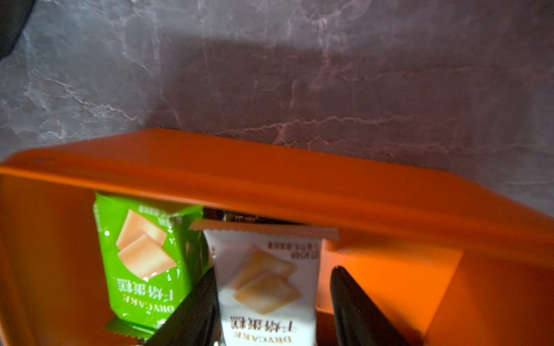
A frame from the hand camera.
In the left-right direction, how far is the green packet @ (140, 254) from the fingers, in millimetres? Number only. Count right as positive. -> -58
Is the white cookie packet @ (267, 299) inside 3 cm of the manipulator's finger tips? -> Yes
